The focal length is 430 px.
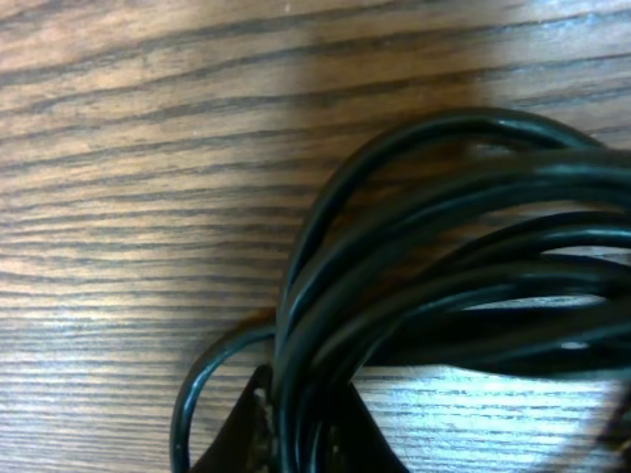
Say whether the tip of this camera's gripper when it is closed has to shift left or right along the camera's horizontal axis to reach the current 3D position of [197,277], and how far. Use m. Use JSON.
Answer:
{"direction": "left", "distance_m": 0.024}

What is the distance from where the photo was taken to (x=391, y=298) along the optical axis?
0.078m

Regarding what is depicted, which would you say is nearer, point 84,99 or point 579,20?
point 579,20

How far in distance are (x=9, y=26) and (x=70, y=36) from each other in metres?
0.013

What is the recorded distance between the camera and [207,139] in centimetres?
8.1

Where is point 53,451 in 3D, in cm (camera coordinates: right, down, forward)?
(-8.3, 6.8, 13.2)

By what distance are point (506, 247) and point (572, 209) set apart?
0.013 metres

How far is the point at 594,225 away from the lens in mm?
70

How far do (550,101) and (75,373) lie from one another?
128 millimetres

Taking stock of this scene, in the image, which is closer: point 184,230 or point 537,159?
point 537,159

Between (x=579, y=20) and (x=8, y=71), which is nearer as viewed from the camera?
(x=579, y=20)

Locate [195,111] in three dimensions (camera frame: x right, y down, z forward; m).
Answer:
(-0.023, -0.024, 0.080)

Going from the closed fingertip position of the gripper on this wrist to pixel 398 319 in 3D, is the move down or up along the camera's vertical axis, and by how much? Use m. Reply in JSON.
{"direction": "up", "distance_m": 0.019}

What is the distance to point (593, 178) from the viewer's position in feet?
0.211

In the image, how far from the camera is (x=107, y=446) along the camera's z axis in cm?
12.6

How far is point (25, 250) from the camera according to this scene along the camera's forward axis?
10.2cm

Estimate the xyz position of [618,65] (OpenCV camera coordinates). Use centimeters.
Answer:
(4.5, -2.5, 6.3)

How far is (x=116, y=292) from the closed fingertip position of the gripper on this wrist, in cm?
5.0

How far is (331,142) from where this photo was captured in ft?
0.251

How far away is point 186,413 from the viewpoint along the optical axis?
10.6 cm

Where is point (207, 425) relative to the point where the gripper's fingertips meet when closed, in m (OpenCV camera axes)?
(-0.027, 0.016, 0.017)

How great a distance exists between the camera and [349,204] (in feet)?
0.264

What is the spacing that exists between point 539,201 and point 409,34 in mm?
34

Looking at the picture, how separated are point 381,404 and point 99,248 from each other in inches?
2.90
